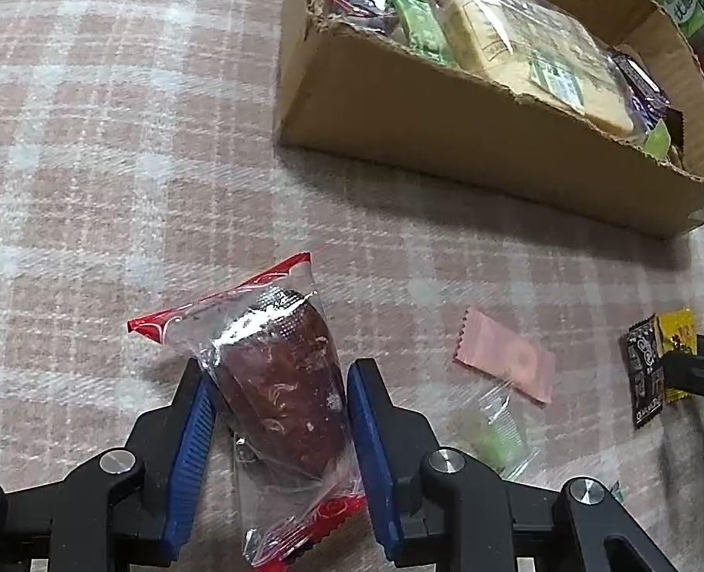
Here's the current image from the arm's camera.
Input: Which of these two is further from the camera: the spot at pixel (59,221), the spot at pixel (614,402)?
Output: the spot at pixel (614,402)
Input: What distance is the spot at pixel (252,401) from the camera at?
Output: 4.5 in
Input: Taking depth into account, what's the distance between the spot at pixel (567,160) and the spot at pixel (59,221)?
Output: 7.2 in
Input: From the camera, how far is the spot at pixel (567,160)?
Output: 6.5 in
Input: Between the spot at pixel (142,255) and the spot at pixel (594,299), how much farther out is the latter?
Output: 2.7 in
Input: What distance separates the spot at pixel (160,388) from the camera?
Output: 5.1 in
